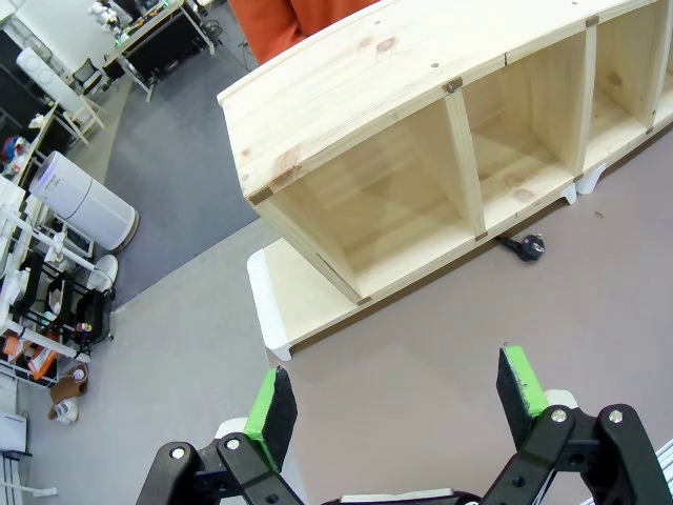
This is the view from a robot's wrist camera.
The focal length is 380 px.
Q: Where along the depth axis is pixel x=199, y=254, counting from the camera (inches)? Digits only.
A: 83.8
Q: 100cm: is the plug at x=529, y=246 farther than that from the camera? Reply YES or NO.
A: NO.
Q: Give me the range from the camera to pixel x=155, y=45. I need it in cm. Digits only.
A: 343.3
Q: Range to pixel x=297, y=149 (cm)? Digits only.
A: 31.9
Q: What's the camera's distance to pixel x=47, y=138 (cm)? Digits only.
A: 387.0
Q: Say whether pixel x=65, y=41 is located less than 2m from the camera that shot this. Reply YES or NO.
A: NO.
